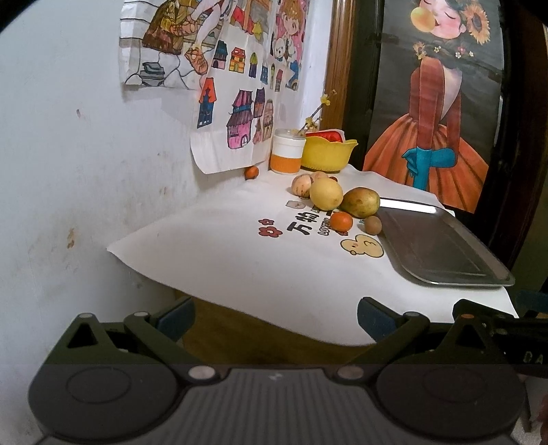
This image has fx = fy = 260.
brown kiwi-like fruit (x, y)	[372, 225]
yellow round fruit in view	Yes.
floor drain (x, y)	Not in frame.
